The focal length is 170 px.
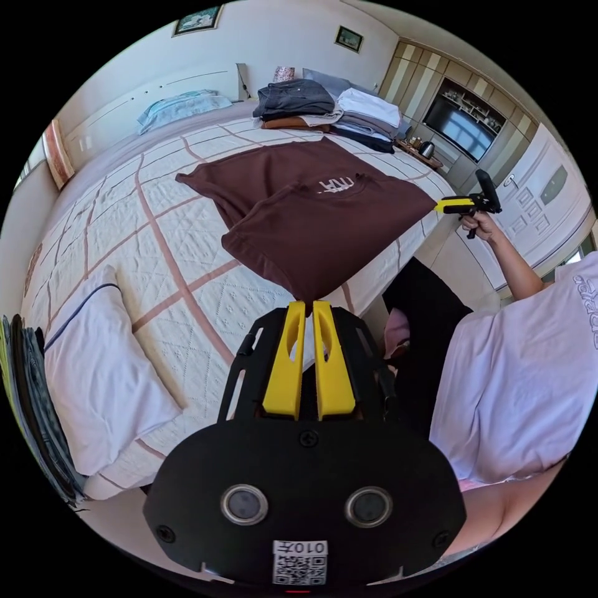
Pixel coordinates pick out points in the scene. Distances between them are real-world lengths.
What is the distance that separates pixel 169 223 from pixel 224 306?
0.221 metres

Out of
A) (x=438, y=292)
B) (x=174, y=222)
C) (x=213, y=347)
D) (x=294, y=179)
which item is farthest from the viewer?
(x=438, y=292)

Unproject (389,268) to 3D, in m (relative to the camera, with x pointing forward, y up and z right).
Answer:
(0.362, 0.083, 0.197)

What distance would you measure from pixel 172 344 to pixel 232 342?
0.085 m

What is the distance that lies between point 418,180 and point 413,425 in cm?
85.9

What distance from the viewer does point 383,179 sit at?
424 mm

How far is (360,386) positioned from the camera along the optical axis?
0.067 metres

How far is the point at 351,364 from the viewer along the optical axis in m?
0.077

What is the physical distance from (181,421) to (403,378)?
0.425 m

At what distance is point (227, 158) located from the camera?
36.5 cm

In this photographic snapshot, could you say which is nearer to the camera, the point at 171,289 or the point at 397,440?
the point at 397,440

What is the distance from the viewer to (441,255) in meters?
1.403

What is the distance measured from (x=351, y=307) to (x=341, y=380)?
245 millimetres

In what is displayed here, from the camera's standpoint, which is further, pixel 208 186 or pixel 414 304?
pixel 414 304

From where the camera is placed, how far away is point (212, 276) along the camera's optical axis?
0.760ft

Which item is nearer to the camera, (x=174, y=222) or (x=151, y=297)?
(x=151, y=297)

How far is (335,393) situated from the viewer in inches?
2.61

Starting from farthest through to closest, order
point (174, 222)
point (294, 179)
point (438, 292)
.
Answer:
point (438, 292) > point (294, 179) > point (174, 222)

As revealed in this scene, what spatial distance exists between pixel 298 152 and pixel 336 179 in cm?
19.3

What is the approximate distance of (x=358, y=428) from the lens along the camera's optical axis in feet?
0.159

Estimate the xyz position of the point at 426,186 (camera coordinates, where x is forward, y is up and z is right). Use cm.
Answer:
(52.7, 50.3, 53.1)

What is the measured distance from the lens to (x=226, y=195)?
292mm

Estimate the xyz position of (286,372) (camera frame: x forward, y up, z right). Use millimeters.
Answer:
(75, -30, -7)
